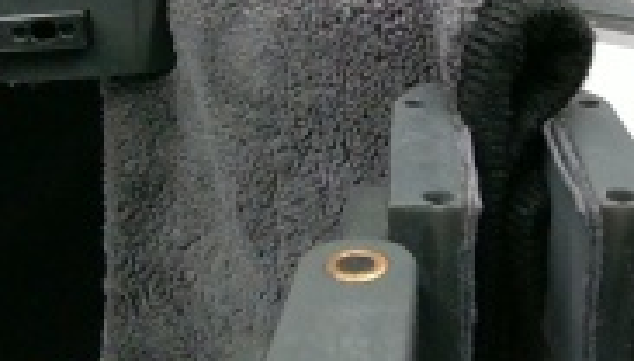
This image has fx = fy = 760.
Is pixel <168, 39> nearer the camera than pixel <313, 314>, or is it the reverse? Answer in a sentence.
Pixel <313, 314> is nearer.
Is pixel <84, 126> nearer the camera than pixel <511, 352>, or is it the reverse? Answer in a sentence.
Pixel <511, 352> is nearer.
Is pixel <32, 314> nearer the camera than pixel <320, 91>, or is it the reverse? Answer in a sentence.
Pixel <320, 91> is nearer.
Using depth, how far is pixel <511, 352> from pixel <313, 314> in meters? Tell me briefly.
~0.038 metres
